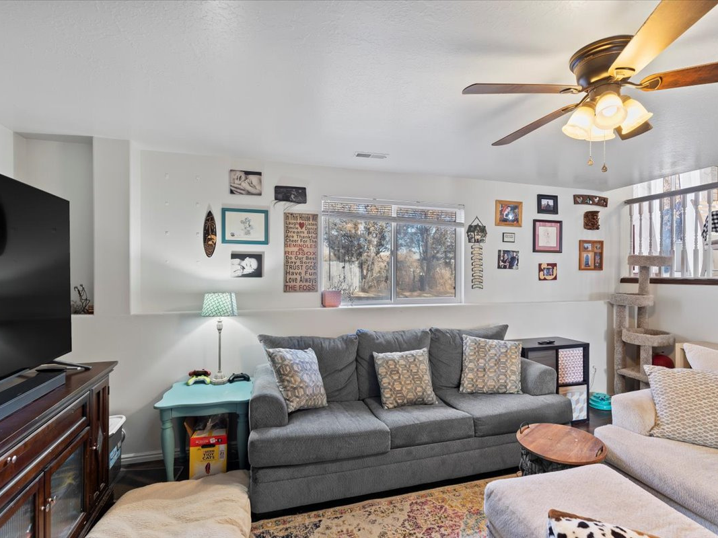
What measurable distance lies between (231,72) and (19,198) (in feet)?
3.54

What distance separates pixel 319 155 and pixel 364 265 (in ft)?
3.77

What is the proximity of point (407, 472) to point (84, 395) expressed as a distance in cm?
189

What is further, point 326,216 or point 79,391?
point 326,216

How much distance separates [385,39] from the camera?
4.99 feet

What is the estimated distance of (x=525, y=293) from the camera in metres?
4.09

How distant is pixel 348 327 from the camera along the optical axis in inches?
132

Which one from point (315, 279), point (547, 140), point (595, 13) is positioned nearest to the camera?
point (595, 13)

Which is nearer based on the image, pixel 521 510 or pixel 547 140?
pixel 521 510

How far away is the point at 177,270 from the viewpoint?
10.3ft

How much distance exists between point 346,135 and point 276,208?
42.3 inches

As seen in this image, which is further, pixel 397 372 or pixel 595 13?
pixel 397 372

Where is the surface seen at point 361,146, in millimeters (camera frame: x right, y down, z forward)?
(26, -955, 2882)

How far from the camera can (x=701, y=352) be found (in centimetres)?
242

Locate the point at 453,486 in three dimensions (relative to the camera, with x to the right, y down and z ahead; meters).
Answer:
(0.65, 1.49, 2.50)

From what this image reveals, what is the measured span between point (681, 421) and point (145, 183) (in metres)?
4.09

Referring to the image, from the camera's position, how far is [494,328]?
3452 millimetres

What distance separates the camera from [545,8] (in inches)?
51.1

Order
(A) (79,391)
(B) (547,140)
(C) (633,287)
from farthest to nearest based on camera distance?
1. (C) (633,287)
2. (B) (547,140)
3. (A) (79,391)

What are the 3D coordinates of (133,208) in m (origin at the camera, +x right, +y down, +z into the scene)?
(-1.74, -0.47, 2.93)

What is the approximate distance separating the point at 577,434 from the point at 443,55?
2.23m

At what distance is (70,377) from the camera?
6.44 ft

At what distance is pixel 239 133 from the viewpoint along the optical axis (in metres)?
2.66
